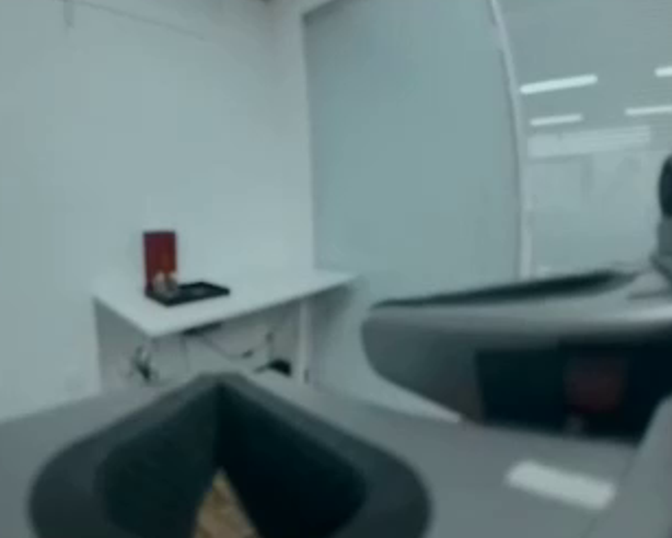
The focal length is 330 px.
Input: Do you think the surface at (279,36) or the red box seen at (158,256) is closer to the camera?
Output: red box seen at (158,256)
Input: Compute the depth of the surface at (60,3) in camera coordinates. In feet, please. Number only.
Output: 2.6
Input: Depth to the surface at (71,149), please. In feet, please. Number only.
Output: 3.3
